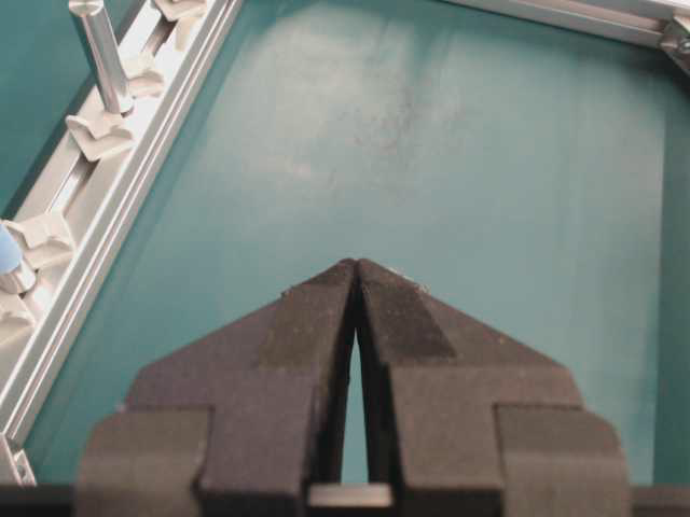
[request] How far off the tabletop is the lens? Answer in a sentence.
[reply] It's 24.2 cm up.
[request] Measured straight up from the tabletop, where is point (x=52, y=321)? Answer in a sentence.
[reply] It's 2.2 cm up.
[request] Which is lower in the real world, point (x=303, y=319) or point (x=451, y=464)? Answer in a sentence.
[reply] Point (x=303, y=319) is lower.
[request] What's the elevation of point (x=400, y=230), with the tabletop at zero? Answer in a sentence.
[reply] It's 0.0 cm up.
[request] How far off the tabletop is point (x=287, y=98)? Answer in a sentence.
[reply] Its height is 0.0 cm.
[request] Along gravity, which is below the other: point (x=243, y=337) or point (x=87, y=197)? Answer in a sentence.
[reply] It's point (x=87, y=197).
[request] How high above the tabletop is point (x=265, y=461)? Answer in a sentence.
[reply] It's 18.0 cm up.
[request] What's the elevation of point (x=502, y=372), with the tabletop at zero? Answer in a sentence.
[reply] It's 17.5 cm up.
